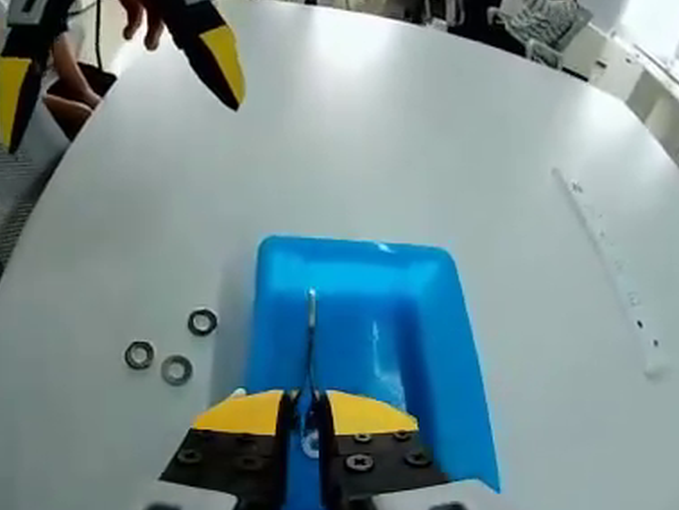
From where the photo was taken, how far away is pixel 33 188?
263mm

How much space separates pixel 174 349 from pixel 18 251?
0.160m

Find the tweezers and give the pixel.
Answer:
(309, 342)

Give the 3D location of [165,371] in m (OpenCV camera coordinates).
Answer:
(-0.104, 0.073, 0.206)

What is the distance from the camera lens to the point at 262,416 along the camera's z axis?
9.5 centimetres

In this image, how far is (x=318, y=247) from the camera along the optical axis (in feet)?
0.730

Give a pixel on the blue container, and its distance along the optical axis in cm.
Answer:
(439, 378), 22.4 cm

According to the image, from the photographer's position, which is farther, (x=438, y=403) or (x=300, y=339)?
(x=300, y=339)

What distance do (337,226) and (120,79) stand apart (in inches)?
13.26

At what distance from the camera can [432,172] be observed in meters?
0.375

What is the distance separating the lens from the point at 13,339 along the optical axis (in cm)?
18.2

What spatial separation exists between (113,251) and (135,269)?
0.025 m

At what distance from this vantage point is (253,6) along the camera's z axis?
59.8 cm

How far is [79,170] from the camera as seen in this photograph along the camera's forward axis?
0.280 metres

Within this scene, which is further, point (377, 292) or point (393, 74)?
point (393, 74)

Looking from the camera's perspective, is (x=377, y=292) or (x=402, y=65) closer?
(x=377, y=292)

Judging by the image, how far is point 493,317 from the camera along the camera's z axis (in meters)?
0.283

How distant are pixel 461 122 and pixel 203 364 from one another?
417 mm

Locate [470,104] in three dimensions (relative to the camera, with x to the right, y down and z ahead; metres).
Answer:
(0.195, -0.214, 0.498)
